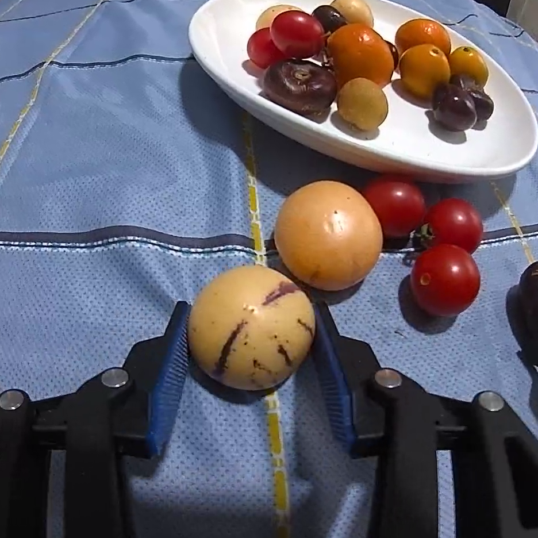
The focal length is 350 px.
> Which item is narrower across in real life, the yellow-orange round fruit seen at (327, 228) or the cherry tomato seen at (445, 272)?
the cherry tomato
> In this photo, which way must the white oval plate seen at (413, 145) travel vertically to reach the cherry tomato seen at (445, 272): up or down?
down
> With respect to the yellow-orange round fruit seen at (327, 228), where is the white oval plate seen at (413, 145) in depth from the camera: farther or closer?
farther
> On the image's horizontal axis, does the yellow-orange round fruit seen at (327, 228) fall left or right of the white oval plate seen at (413, 145)?
left
> The yellow-orange round fruit seen at (327, 228) remains still. In the picture, must the white oval plate seen at (413, 145) travel down or up to get to it?
down
> For the cherry tomato seen at (445, 272) to end up horizontally centred in the image, which way sideways does it need to move?
left
> Which way, closer to the camera or farther from it, must the cherry tomato seen at (445, 272) be carried to arrive at the white oval plate seen at (413, 145)?
farther
